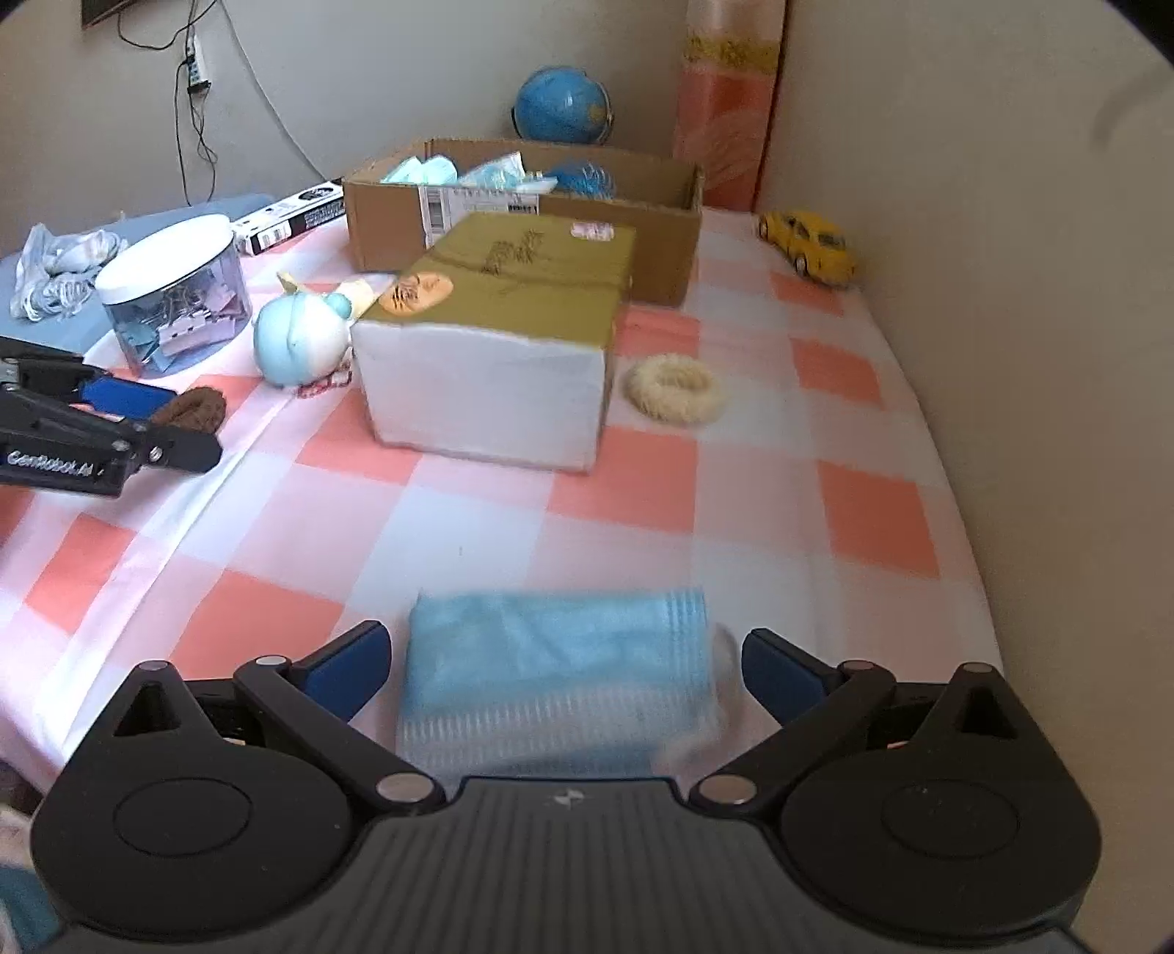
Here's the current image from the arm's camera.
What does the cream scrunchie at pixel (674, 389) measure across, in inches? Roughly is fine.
Approx. 2 inches.
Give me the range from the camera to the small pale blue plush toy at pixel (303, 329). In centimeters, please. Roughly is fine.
Approx. 22 centimeters.
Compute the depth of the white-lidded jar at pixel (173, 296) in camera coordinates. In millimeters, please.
Approx. 236 millimeters.
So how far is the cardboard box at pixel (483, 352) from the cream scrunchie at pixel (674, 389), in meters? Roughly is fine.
Approx. 0.11 meters.
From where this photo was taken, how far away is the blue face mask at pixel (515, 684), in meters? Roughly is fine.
Approx. 0.11 meters.
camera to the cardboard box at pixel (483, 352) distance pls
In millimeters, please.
Approx. 183 millimeters.
